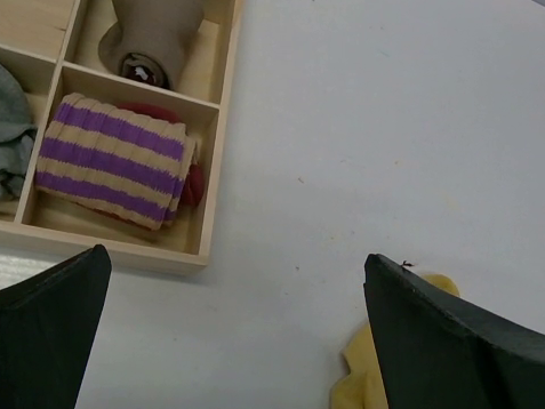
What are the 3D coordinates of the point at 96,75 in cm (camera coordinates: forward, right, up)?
(28.5, -11.4, 8.4)

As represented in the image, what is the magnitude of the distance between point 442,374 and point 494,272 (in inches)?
15.86

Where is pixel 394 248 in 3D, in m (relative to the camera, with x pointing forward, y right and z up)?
(0.404, 0.109, -0.039)

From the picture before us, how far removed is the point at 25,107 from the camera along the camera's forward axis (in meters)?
0.28

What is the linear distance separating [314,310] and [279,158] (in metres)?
0.13

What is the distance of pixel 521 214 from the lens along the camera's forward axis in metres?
0.48

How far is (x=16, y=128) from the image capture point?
26.7 centimetres

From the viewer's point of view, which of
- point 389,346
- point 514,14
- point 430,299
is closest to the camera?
point 430,299

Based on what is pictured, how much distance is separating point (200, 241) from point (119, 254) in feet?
0.17

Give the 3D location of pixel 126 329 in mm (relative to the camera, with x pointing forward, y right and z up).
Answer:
(297, -99, -85)

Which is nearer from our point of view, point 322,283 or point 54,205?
point 54,205

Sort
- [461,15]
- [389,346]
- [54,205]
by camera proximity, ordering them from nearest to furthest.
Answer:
1. [389,346]
2. [54,205]
3. [461,15]

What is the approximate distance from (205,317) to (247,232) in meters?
0.07

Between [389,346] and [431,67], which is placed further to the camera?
[431,67]

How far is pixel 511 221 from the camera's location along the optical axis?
0.47 metres

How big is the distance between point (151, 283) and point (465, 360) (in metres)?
0.26

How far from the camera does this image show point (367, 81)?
444mm

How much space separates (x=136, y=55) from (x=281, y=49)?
165 millimetres

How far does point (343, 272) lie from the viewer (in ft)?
1.24

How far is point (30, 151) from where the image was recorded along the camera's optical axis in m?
0.26

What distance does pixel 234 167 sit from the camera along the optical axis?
361 mm

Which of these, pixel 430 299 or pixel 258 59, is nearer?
pixel 430 299

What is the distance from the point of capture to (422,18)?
50.2 cm
